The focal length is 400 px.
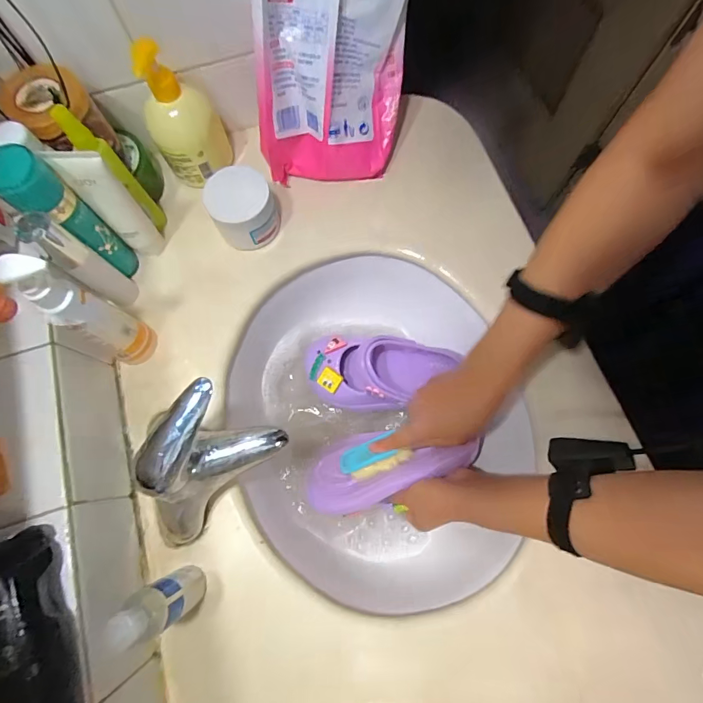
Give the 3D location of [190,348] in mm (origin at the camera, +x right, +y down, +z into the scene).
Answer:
(-193, -3, 477)

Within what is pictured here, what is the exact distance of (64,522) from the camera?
32.6 centimetres

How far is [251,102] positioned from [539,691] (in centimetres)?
74.3

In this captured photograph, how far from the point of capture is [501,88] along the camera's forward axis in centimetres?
105.2

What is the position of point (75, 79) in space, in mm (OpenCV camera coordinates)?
(-285, -280, 410)

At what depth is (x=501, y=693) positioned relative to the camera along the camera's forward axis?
37.7 cm

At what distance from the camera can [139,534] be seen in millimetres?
419

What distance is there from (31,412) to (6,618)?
0.539 ft

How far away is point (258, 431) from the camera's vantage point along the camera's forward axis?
0.392m

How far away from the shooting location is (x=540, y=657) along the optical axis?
38.5 centimetres

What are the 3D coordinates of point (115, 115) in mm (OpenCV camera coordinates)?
(-287, -287, 484)

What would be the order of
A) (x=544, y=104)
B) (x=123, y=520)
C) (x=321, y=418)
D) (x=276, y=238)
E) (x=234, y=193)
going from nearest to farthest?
(x=123, y=520), (x=234, y=193), (x=276, y=238), (x=321, y=418), (x=544, y=104)

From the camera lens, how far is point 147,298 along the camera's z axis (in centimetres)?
49.4

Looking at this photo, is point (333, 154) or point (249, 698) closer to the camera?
point (249, 698)

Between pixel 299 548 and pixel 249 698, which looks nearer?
pixel 249 698

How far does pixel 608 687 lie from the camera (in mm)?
369

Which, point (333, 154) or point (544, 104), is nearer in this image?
point (333, 154)

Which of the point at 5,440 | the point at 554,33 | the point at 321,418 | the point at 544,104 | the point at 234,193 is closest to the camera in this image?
the point at 5,440

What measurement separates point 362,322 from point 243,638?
1.341 ft

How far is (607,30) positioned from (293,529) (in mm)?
1330

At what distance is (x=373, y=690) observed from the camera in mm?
382

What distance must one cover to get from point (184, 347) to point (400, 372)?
0.281 m

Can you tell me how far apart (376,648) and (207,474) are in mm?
241
